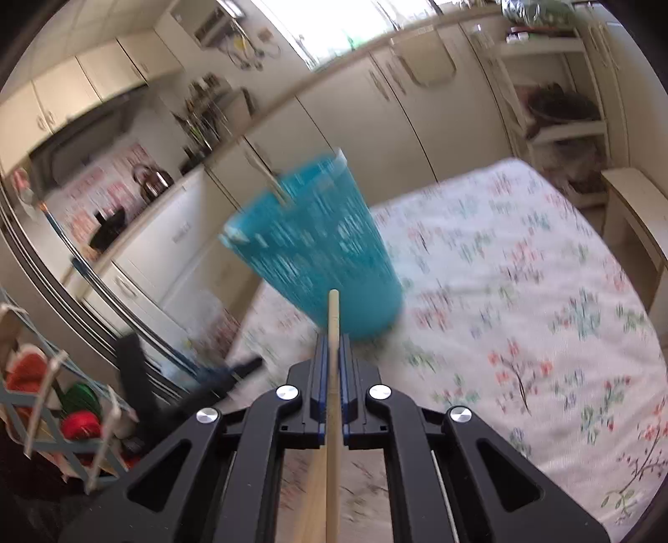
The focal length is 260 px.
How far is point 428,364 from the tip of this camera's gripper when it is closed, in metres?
0.106

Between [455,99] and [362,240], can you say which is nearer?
[362,240]

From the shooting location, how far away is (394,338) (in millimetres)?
234

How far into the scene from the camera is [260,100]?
1385 mm

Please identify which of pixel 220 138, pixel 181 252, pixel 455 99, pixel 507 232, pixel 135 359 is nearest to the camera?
pixel 135 359

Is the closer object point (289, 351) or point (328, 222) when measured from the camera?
point (328, 222)

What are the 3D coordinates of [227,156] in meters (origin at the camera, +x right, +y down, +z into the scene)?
(-0.587, -0.674, 1.209)

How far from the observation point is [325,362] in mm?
96

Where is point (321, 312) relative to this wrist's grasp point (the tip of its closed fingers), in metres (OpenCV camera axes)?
(-0.013, -0.006, 0.108)

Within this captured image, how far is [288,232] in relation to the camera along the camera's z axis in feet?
0.590

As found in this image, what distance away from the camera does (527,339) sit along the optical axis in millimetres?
152

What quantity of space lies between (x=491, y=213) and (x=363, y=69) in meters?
0.859

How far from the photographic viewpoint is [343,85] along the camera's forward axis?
0.807m

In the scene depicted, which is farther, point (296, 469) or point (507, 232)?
point (507, 232)

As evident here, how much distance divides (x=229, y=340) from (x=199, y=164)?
3.650 ft

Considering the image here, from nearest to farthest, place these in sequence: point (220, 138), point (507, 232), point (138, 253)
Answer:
point (507, 232) → point (138, 253) → point (220, 138)

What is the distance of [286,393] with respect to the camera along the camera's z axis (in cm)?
7.7

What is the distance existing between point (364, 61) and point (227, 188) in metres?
1.055

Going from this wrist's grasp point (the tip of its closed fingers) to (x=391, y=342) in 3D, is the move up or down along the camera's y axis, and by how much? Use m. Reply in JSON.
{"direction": "down", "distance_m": 0.023}

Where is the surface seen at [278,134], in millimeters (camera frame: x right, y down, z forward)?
(-263, -683, 1051)

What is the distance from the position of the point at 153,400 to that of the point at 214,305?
36.31 inches

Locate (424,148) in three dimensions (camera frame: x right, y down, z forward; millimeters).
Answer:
(372, -539, 913)

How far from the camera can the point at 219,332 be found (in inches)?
38.73

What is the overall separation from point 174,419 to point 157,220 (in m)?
1.232

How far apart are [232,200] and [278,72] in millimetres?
911

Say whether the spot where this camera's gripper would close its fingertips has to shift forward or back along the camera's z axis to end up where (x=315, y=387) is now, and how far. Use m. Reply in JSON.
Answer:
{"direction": "back", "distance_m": 0.048}

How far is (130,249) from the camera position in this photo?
35.86 inches
